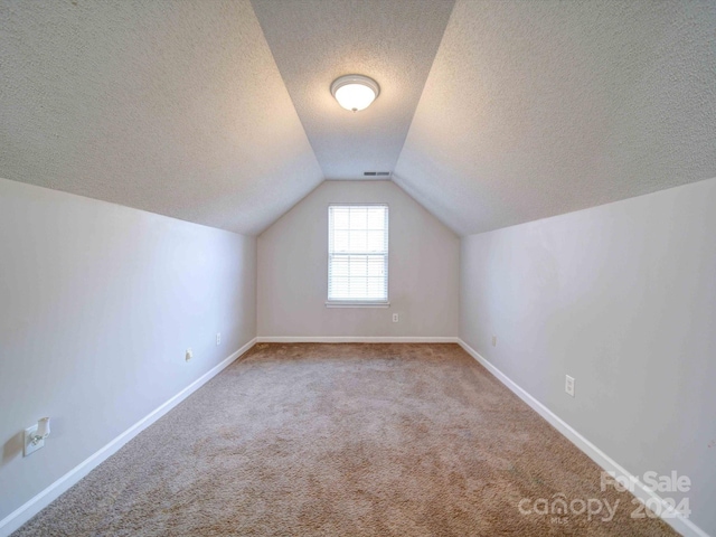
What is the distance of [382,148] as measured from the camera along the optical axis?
288 centimetres

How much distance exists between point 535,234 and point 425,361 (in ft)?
6.20

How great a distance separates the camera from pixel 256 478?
1.56 meters

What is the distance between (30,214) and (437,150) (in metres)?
2.61

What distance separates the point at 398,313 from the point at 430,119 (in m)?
2.78

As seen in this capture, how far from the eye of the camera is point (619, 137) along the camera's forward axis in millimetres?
1263

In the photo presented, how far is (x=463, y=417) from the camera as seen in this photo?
7.17ft

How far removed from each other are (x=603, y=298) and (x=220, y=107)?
2.59 m

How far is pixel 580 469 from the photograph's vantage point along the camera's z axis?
1620mm

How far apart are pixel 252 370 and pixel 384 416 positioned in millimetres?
1681

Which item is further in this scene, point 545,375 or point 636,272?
point 545,375

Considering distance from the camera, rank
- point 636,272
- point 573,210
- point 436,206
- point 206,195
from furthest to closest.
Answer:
point 436,206 → point 206,195 → point 573,210 → point 636,272

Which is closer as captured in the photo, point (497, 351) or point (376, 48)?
point (376, 48)

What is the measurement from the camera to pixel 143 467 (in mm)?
1636

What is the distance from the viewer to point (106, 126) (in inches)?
52.6

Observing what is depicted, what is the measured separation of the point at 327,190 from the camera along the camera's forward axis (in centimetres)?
415

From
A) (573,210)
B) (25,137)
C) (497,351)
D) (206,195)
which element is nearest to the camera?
(25,137)

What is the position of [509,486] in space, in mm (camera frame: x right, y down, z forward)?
(820, 1177, 1501)

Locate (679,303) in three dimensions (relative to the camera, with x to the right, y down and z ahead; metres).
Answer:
(1.48, 0.16, 1.28)

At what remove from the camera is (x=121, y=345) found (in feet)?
6.05

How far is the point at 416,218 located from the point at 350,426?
3.00m

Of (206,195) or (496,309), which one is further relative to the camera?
(496,309)

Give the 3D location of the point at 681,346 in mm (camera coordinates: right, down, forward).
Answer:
(1474, 354, 1263)
